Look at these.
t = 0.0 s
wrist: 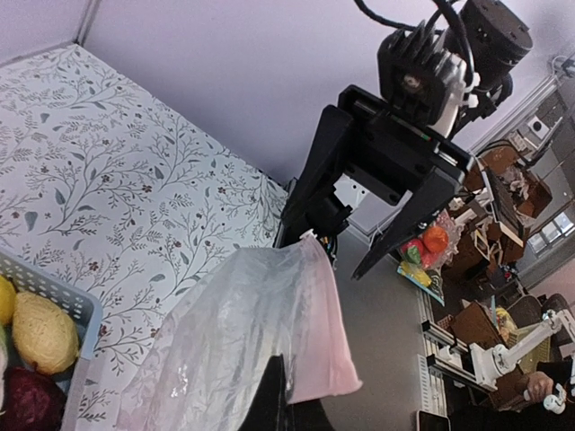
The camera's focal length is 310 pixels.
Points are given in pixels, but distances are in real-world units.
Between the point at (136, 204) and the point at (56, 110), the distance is 264 millimetres.
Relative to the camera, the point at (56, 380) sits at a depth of 223 millimetres.
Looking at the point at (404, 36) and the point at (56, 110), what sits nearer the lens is the point at (404, 36).
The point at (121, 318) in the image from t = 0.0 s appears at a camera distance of 336 millimetres.
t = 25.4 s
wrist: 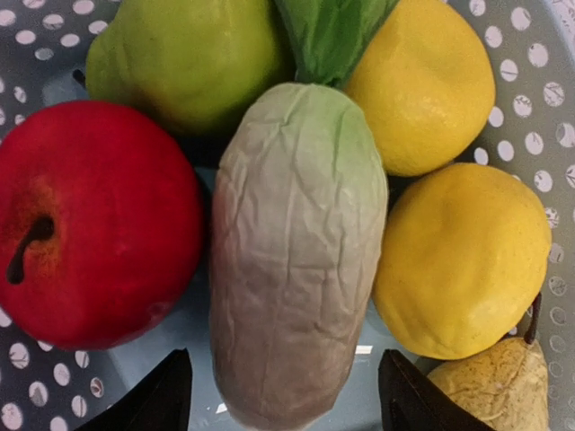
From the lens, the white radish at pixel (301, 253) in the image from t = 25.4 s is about 69 millimetres away.
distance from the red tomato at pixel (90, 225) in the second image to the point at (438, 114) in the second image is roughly 95 millimetres
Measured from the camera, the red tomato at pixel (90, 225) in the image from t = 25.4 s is 56 millimetres away.
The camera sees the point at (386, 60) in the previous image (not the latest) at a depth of 123 millimetres.
